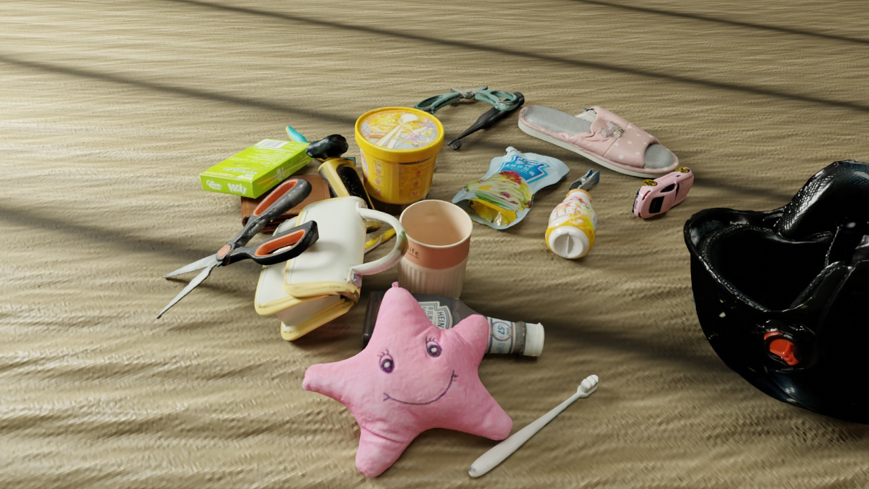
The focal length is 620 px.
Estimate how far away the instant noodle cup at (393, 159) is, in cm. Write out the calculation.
Opposite edges: (398, 106), (398, 213)
Physical span across the view ≈ 14.7 cm
Span in the image = 213 - 106 = 107 px
Distance from the camera = focal length * physical span / span in the image = 620 * 14.7 / 107 = 85.2 cm
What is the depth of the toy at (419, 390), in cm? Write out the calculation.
Opposite edges: (301, 385), (488, 331)
Physical span across the view ≈ 19.0 cm
Span in the image = sqrt((488 - 301)^2 + (385 - 331)^2) = 195 px
Distance from the camera = focal length * physical span / span in the image = 620 * 19.0 / 195 = 60.4 cm
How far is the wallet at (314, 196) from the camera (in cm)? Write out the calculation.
Opposite edges: (241, 221), (327, 184)
Physical span across the view ≈ 12.8 cm
Span in the image = sqrt((327 - 241)^2 + (221 - 184)^2) = 94 px
Distance from the camera = focal length * physical span / span in the image = 620 * 12.8 / 94 = 84.4 cm
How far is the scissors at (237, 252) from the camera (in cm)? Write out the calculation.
Opposite edges: (156, 317), (307, 197)
Physical span across the view ≈ 22.0 cm
Span in the image = sqrt((307 - 156)^2 + (317 - 197)^2) = 193 px
Distance from the camera = focal length * physical span / span in the image = 620 * 22.0 / 193 = 70.7 cm
